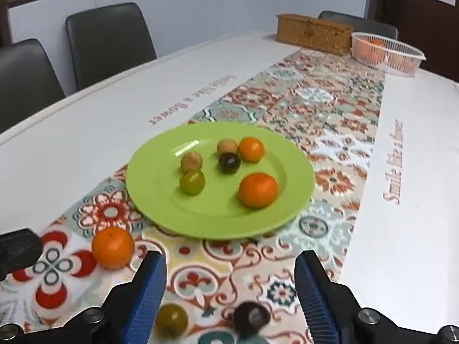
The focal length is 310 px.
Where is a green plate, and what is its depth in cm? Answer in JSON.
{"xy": [216, 214], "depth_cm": 31.3}
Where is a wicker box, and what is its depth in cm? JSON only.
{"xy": [304, 31], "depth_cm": 93.4}
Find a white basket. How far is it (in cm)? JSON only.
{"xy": [384, 54], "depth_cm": 77.5}
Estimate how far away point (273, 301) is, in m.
0.24
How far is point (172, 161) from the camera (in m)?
0.39
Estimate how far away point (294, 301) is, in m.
0.24
